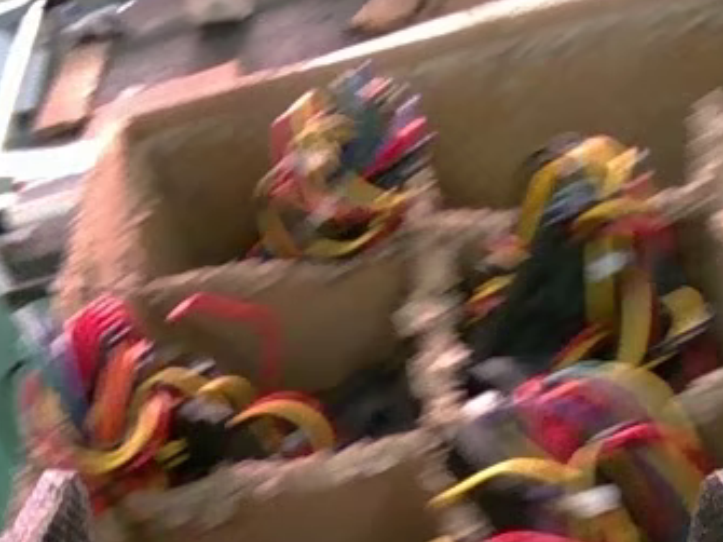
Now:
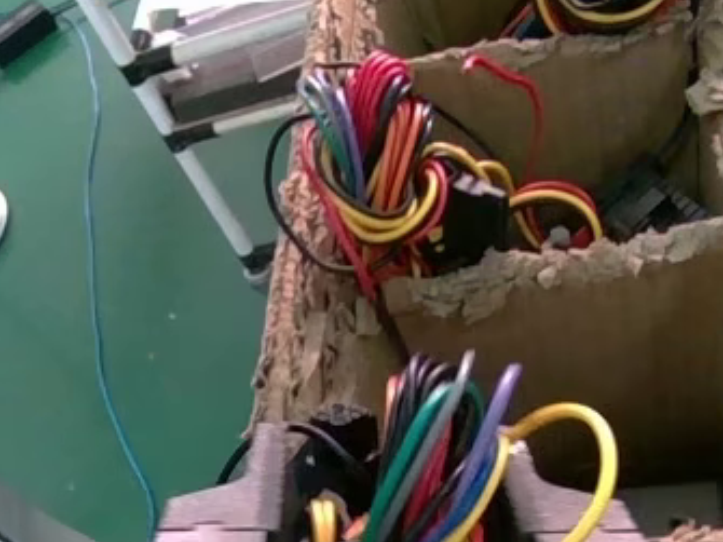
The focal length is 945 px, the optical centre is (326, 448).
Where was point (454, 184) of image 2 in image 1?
[177, 410]
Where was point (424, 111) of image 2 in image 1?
[143, 349]
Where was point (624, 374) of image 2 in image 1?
out of view
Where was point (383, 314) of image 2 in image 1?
[128, 523]
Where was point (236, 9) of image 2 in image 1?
[70, 177]
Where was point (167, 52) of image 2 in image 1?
[0, 218]
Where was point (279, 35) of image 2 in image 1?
hidden
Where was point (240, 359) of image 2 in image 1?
hidden
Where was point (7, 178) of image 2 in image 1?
out of view
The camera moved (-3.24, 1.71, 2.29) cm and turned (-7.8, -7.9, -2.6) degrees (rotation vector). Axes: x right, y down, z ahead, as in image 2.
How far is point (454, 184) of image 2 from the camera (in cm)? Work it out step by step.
In image 1: (177, 410)
Lens distortion: small
Without the rotation = (177, 410) rotated by (7.8, 7.9, 2.6) degrees = (312, 277)
Disparity in x = 312 − 454 = -142 px
Pixels from centre = 312 − 326 = -14 px
Depth = (focal length × move right − pixels from centre × move ahead) ÷ disparity = (945 × (-3.24) − (-14) × 2.29) ÷ (-142) = (-3061.8 − (-32.06)) ÷ (-142) = -3029.74 ÷ (-142) = 21.3 cm
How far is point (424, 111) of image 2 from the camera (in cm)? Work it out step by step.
In image 1: (143, 349)
Lens distortion: small
Without the rotation = (143, 349) rotated by (7.8, 7.9, 2.6) degrees = (280, 213)
Disparity in x = 280 − 424 = -144 px
Pixels from centre = 280 − 326 = -46 px
Depth = (focal length × move right − pixels from centre × move ahead) ÷ disparity = (945 × (-3.24) − (-46) × 2.29) ÷ (-144) = (-3061.8 − (-105.34)) ÷ (-144) = -2956.46 ÷ (-144) = 20.5 cm
